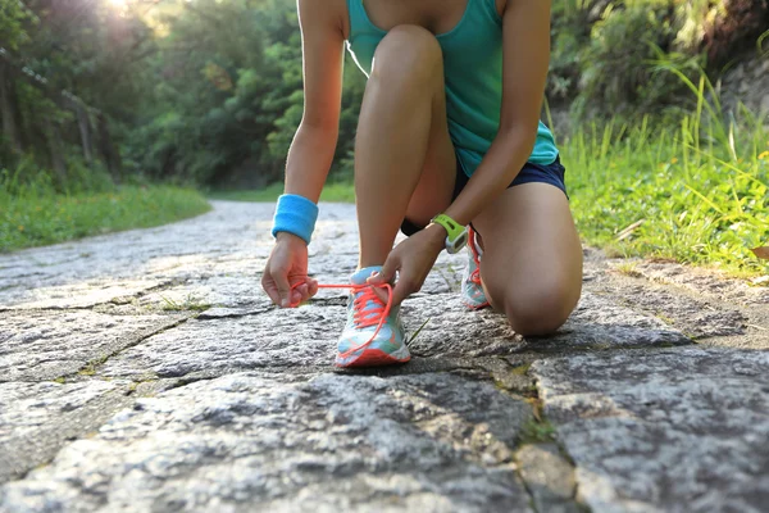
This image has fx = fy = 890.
the orange and white sneaker located at column 371, row 328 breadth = 0.10 meters.
width of the blue wristband located at column 295, row 217 in scene = 0.08 meters.
depth of the orange and white sneaker located at column 371, row 328 = 1.42 meters.
